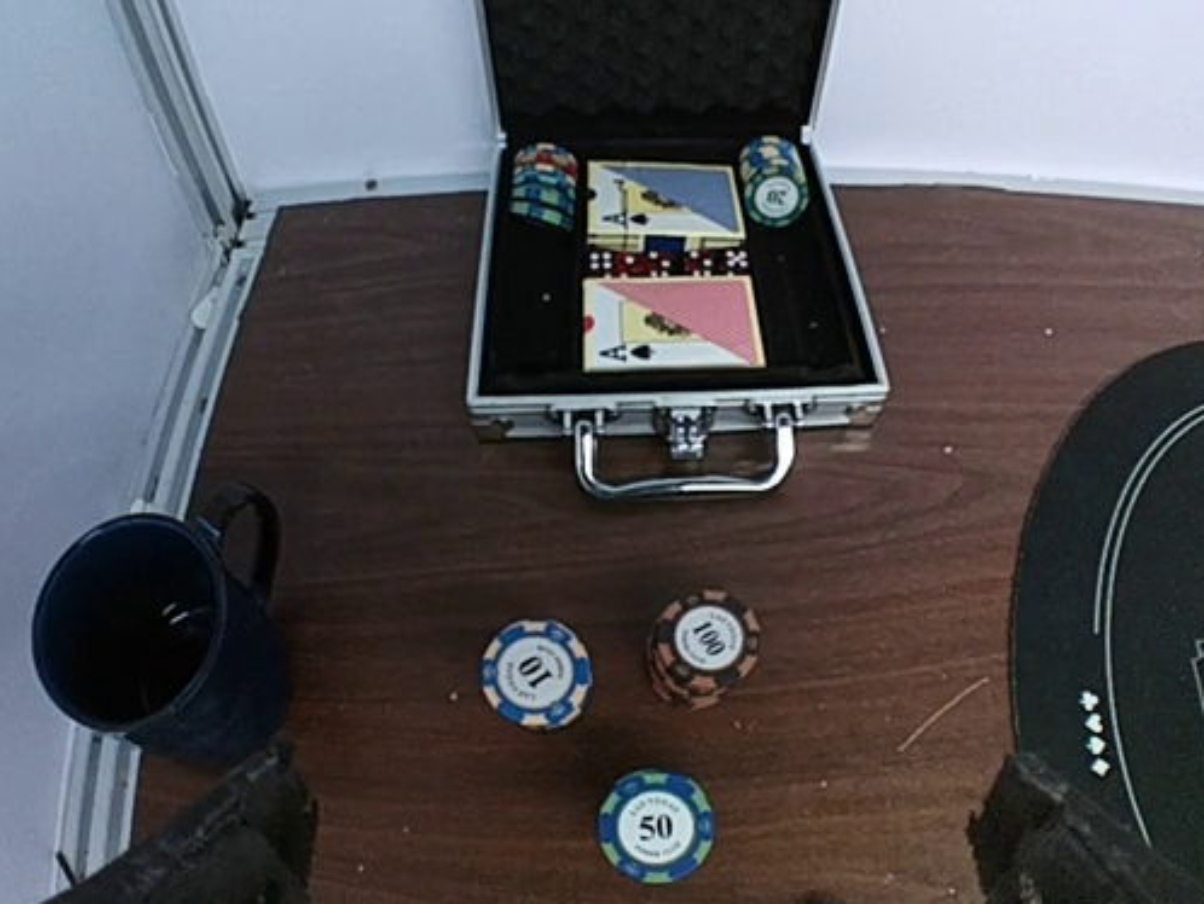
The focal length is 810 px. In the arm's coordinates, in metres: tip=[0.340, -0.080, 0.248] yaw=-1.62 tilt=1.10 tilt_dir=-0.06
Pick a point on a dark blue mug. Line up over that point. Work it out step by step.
Dark blue mug: pixel (160, 651)
Going straight down, the gripper lands at: (629, 901)
Error right in the image ≈ -0.219 m
Error up in the image ≈ 0.088 m
Image right, in the arm's axes = (cos(yaw), sin(yaw)) = (cos(-1.62), sin(-1.62)) = (-0.049, -0.999)
Image up, in the arm's axes = (-sin(yaw), cos(yaw)) = (0.999, -0.049)
Move = error right × image right + error up × image up = -0.219 × (-0.049, -0.999) + 0.088 × (0.999, -0.049) = (0.099, 0.214) m
Goal = tip + move = (0.340, -0.080) + (0.099, 0.214) = (0.439, 0.134) m
Length of the move = √(0.099² + 0.214²) = 0.236 m
Already lined up (within 0.02 m)? 0.236 ≥ 0.02, so no
